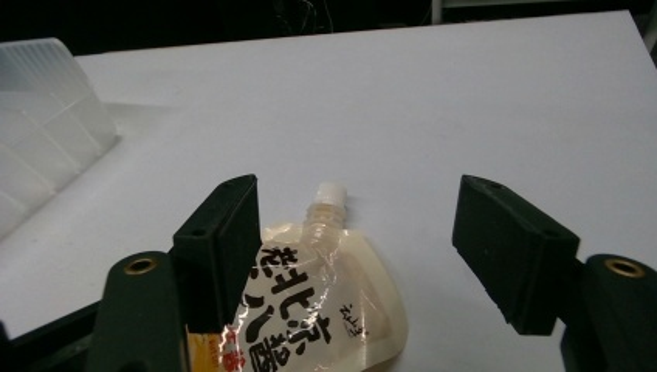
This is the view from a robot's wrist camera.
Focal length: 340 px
farther of the surface at (47, 185) and the capped spout at (329, 192) = The surface at (47, 185).
camera depth of the surface at (473, 96) = 24.9 cm.
greater camera distance (the surface at (488, 47), the surface at (213, 98)) = The surface at (213, 98).
the surface at (522, 67) observed depth = 26.1 cm.
